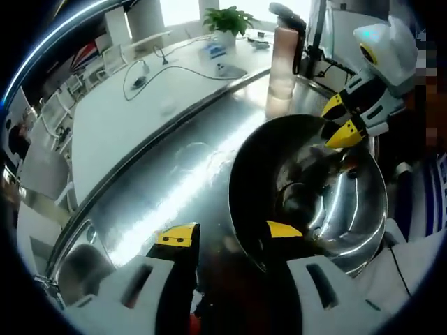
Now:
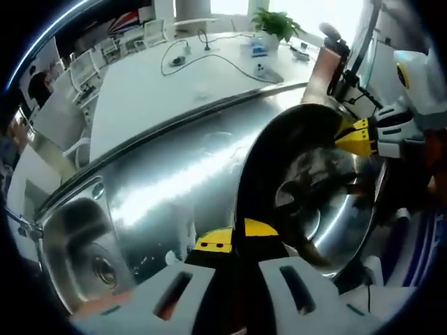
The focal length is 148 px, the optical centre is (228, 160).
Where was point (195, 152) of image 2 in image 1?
[171, 172]
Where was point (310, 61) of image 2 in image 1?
[270, 47]
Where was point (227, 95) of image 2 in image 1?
[192, 102]
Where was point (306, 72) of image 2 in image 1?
[268, 59]
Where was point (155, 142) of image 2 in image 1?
[130, 171]
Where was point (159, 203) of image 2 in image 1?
[149, 234]
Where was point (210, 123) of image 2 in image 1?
[179, 137]
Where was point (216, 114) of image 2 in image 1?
[184, 126]
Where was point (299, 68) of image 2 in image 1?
[260, 56]
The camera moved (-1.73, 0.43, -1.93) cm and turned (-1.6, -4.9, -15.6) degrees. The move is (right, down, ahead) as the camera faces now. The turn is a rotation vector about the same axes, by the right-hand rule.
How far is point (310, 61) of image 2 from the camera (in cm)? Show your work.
Match in image 1: (270, 47)
Lens distortion: too large to triangulate
Depth ≈ 78.6 cm
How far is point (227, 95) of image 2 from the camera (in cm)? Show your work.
Match in image 1: (192, 102)
Lens distortion: too large to triangulate
Depth ≈ 42.8 cm
